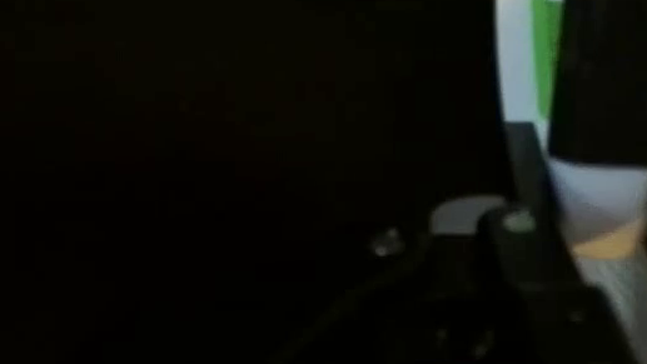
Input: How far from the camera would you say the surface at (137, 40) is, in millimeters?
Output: Roughly 242 mm from the viewpoint.
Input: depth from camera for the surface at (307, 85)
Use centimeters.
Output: Close to 26.2 cm.
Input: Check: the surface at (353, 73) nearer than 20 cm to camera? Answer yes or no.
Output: No
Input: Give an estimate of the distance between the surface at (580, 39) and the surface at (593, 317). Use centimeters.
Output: I get 5.2 cm.
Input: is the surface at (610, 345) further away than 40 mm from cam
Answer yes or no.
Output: Yes
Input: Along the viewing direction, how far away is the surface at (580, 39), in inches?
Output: Close to 5.3 in.
